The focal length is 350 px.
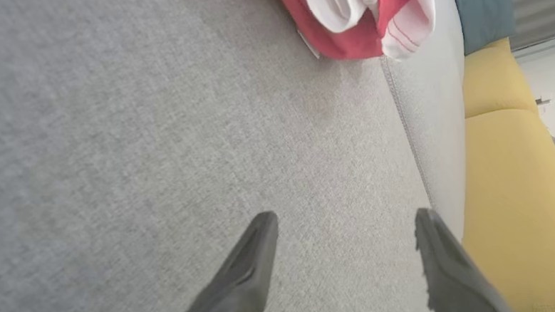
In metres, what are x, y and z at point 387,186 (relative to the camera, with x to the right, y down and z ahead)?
(0.094, 0.026, 0.289)

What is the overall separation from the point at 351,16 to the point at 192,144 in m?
0.097

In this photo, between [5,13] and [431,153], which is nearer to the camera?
[5,13]

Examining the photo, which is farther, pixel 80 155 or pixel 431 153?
pixel 431 153

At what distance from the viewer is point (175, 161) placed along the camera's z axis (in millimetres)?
139

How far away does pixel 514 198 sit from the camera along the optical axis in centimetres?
91.1

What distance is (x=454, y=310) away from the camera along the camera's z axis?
0.223 ft

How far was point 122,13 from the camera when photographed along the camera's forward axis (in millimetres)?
138

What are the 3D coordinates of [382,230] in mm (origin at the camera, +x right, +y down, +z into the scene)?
(81, 58, 261)

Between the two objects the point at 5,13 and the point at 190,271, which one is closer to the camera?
the point at 5,13

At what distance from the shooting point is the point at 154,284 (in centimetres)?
12.4

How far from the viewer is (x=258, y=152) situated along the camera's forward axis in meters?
0.172

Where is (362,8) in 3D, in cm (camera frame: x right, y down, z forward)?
(4.4, -7.6, 18.2)

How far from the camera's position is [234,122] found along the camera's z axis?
16.5 centimetres

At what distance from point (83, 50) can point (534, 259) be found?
2.989 ft

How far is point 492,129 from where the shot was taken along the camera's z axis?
133.0cm

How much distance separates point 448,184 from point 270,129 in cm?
62.5

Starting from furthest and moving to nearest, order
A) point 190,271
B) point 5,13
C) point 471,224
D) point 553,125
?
1. point 553,125
2. point 471,224
3. point 190,271
4. point 5,13

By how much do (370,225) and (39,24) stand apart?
0.679 feet

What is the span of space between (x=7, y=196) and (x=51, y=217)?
0.038 ft

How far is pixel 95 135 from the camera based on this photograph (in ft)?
0.399

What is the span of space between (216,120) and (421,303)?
0.254 metres

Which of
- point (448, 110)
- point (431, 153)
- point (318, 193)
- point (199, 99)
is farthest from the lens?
point (448, 110)
